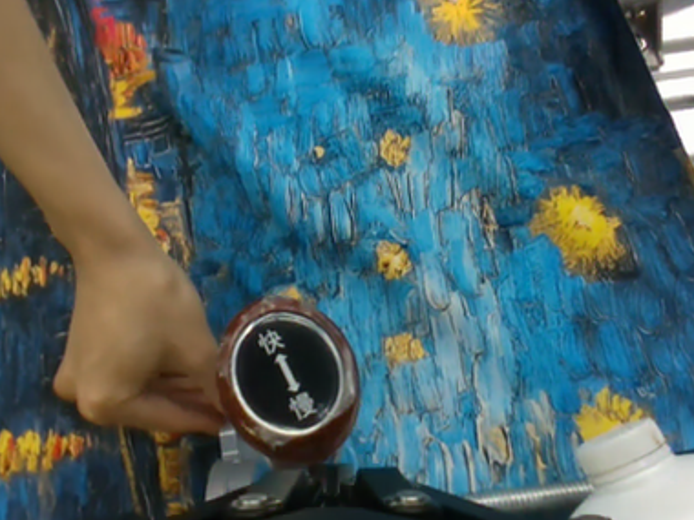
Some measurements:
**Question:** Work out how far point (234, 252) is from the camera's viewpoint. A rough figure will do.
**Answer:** Around 52 cm.

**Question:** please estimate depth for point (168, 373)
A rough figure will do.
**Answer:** Around 43 cm.

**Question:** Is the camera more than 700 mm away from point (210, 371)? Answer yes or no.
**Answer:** No.

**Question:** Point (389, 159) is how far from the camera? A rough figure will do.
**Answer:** Around 53 cm.

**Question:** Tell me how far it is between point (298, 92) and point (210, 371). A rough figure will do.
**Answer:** Around 21 cm.

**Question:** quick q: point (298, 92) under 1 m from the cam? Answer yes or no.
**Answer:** Yes.

